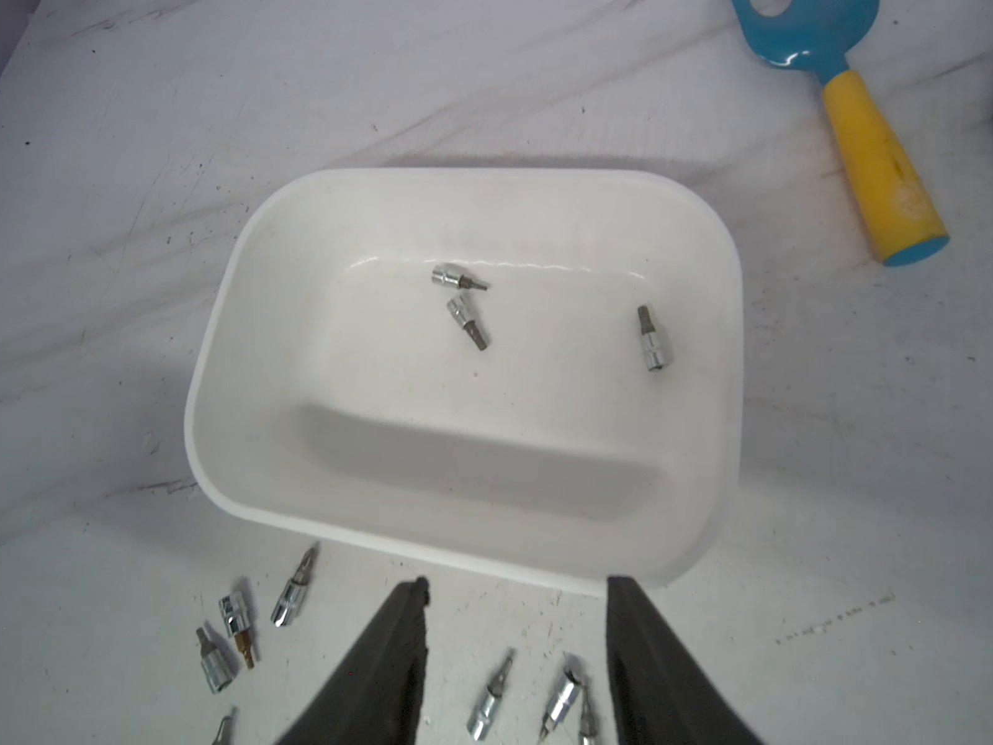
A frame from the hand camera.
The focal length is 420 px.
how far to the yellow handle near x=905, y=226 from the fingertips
24.3 centimetres.
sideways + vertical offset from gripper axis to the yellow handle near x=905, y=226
Right by 18.7 centimetres, then up by 5.4 centimetres.
